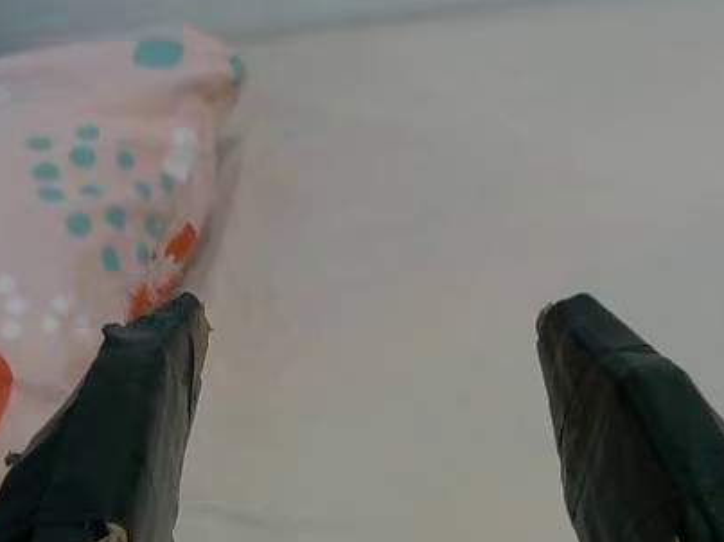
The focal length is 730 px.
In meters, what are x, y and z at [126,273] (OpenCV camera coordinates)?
(-0.121, 0.001, 0.364)

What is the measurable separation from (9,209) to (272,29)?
0.553 m

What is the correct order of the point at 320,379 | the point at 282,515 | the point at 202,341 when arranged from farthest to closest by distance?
the point at 320,379
the point at 282,515
the point at 202,341

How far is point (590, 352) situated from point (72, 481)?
2.37 inches

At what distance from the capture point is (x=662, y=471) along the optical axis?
7.3 centimetres

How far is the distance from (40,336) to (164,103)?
212 millimetres

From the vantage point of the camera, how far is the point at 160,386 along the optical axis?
0.078 metres

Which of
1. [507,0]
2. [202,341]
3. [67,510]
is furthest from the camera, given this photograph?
[507,0]

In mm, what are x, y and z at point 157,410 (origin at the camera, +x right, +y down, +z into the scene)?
(-22, 15, 75)

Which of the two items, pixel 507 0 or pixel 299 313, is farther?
pixel 507 0

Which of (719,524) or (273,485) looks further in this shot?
(273,485)

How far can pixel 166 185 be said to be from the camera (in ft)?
1.395

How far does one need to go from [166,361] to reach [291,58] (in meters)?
0.720

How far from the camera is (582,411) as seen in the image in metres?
0.093

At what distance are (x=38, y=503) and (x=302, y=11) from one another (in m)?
0.805

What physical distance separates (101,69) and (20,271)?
21.5 centimetres

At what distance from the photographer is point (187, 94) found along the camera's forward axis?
0.484 metres

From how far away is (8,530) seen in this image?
0.063m

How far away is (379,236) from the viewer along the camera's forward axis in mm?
464

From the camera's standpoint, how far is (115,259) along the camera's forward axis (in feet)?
1.177

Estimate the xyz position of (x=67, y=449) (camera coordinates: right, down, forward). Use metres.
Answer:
(-0.028, 0.017, 0.069)

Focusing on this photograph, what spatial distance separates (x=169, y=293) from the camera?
0.427 meters

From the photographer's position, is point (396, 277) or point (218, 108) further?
point (218, 108)
